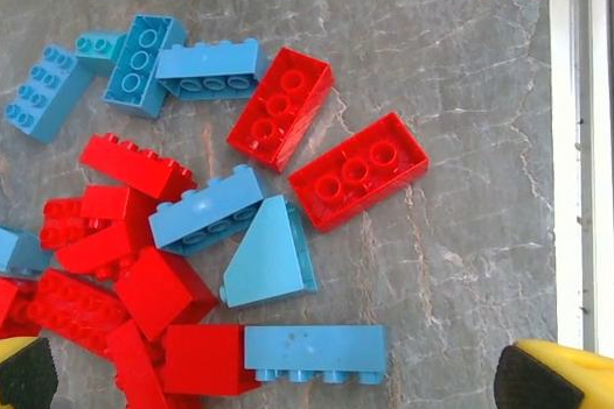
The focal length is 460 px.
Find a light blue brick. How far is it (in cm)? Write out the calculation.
Pixel: (302, 352)
Edges: (245, 354), (386, 354)
Apparent size = 386 - 245 = 141 px
Real size ~ 6.4 cm
Depth = focal length * real size / apparent size = 460 * 6.4 / 141 = 20.9 cm
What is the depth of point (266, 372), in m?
0.210
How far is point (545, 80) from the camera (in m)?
0.233
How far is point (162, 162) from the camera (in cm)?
26.0
